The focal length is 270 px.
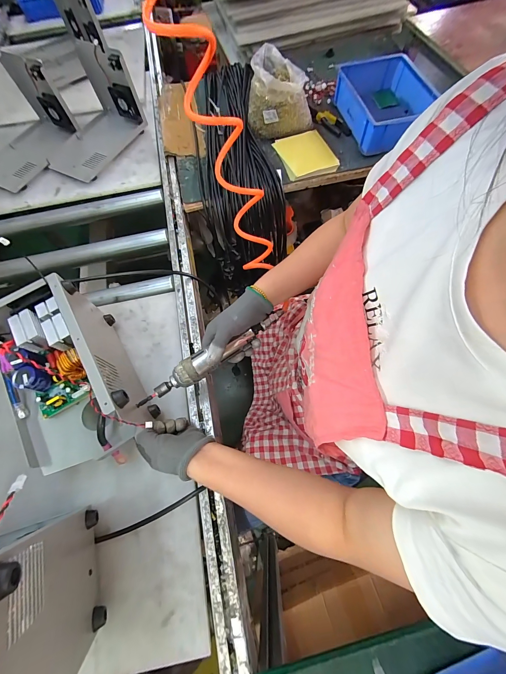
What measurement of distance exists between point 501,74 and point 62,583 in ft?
2.282

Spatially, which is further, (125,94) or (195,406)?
(125,94)

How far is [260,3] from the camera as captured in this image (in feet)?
2.780

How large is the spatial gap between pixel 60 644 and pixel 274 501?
320mm

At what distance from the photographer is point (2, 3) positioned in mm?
1186

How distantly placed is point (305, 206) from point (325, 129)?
1.579 ft

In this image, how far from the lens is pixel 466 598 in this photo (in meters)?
0.168

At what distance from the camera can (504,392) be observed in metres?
0.146

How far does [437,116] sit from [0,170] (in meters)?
1.050

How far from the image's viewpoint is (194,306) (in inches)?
22.53

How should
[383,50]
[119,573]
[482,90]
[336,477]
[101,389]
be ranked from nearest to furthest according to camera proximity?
[482,90] → [101,389] → [119,573] → [336,477] → [383,50]

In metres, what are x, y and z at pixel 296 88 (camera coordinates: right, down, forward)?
(0.112, -0.632, 0.681)

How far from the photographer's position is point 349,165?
0.730 metres

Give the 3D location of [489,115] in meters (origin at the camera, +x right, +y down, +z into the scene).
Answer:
(0.162, -0.152, 0.184)

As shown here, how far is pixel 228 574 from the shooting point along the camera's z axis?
1.280 feet

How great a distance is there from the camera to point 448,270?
186 mm

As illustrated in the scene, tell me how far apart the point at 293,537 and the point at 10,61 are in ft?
3.938

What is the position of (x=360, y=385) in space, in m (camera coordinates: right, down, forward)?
(0.096, 0.044, 0.240)

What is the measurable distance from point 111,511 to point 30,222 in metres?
0.759

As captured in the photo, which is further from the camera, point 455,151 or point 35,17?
point 35,17

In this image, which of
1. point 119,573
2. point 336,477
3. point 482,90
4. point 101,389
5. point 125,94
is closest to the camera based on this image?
point 482,90

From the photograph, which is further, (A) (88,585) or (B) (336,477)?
(B) (336,477)

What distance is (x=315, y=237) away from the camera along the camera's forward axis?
1.447ft
